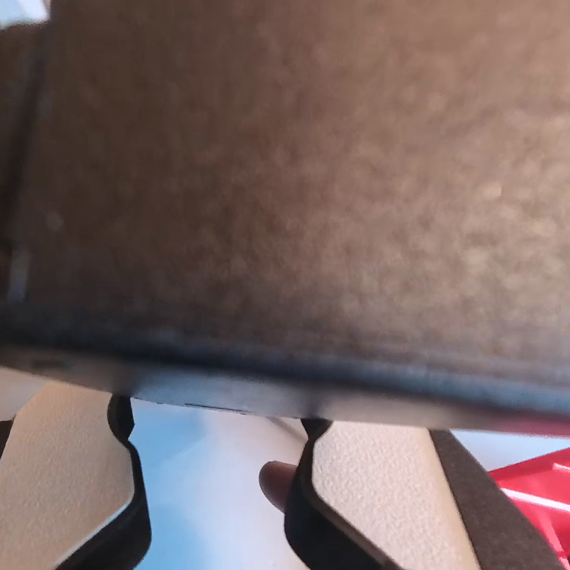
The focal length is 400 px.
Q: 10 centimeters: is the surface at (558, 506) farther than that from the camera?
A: Yes
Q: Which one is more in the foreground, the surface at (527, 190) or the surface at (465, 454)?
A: The surface at (527, 190)
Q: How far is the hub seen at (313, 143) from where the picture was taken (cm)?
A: 4.1 centimeters
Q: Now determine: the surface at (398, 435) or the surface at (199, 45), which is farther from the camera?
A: The surface at (398, 435)
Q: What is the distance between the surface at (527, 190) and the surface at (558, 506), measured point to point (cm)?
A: 19.8 centimeters
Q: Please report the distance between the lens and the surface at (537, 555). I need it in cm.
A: 6.4 centimeters
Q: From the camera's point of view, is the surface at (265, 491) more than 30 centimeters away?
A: No
